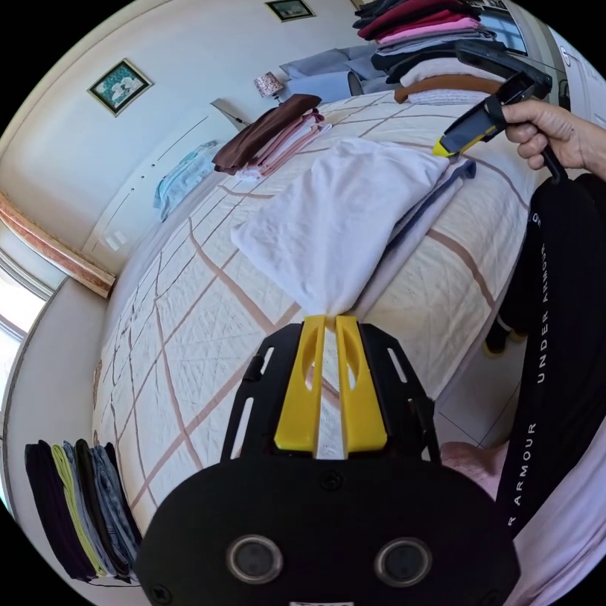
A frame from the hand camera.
(1) Point to the quilted bed, then give the depth in centimetres.
Solution: [185, 328], 31.9 centimeters
(2) What is the direct line distance between the spot at pixel [388, 198] and the spot at pixel [336, 181]? Measure in centimetres.
Solution: 7.9 centimeters
